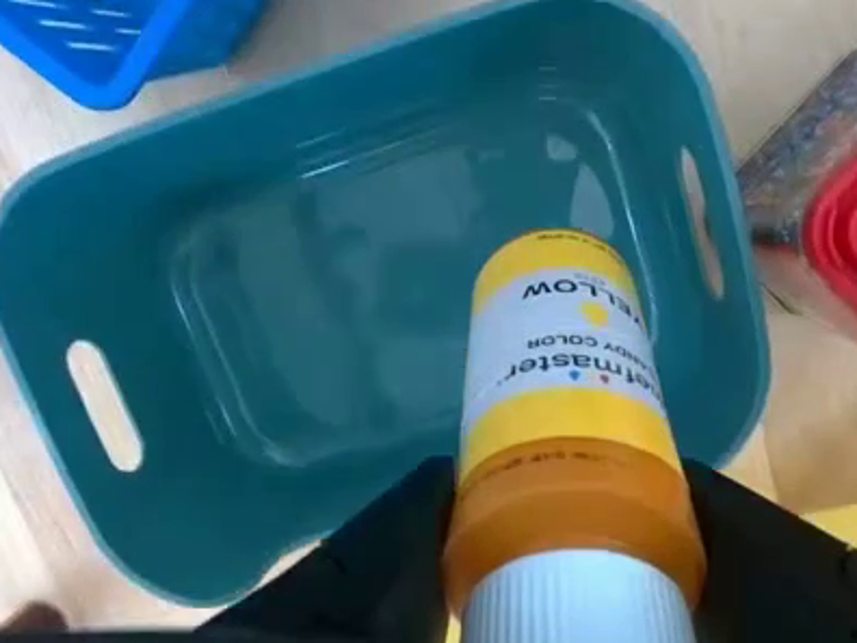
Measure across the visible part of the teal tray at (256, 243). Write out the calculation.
Actual size ≈ 15.1 cm
Edges: (24, 395), (737, 197)
Size in the image = √((737 - 24)² + (395 - 197)²) = 740 px
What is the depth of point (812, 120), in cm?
16.0
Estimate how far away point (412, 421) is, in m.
0.210
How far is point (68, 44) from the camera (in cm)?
14.5
